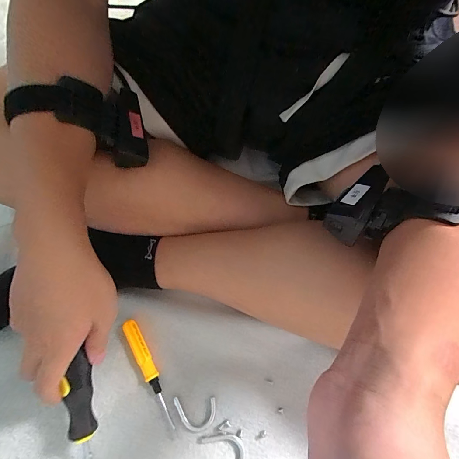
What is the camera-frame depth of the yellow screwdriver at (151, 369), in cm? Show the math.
Opposite edges: (125, 321), (175, 429)
Real size across the view ~ 12.8 cm
Size in the image = sqrt((175 - 125)**2 + (429 - 321)**2) = 119 px
Focal length ~ 280 px
Distance from the camera = focal length * real size / size in the image = 280 * 12.8 / 119 = 30.1 cm
